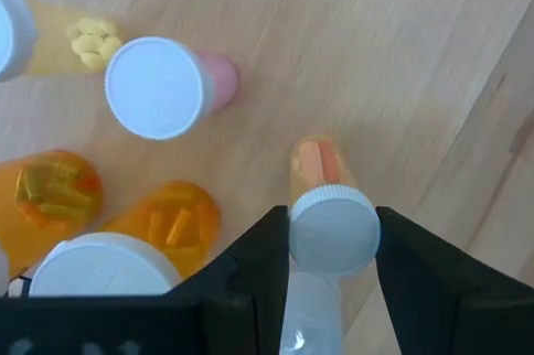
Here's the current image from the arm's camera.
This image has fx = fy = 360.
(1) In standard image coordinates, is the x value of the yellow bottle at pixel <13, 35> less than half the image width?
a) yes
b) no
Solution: a
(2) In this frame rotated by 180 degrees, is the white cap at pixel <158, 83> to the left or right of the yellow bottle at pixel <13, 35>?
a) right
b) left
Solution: b
